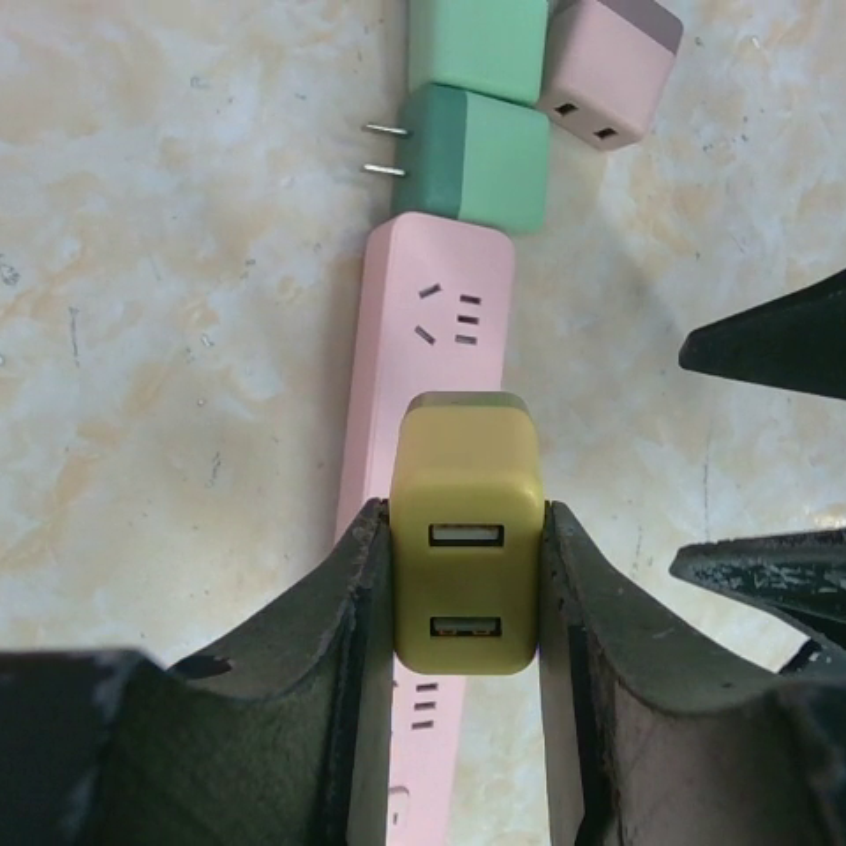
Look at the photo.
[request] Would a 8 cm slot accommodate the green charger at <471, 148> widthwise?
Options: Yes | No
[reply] Yes
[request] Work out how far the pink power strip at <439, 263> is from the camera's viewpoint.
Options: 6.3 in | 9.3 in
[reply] 9.3 in
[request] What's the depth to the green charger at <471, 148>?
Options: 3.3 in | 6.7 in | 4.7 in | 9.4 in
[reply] 9.4 in
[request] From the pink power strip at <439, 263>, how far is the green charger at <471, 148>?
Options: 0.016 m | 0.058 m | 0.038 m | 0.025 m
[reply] 0.038 m
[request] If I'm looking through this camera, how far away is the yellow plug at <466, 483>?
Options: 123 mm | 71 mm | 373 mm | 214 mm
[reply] 123 mm
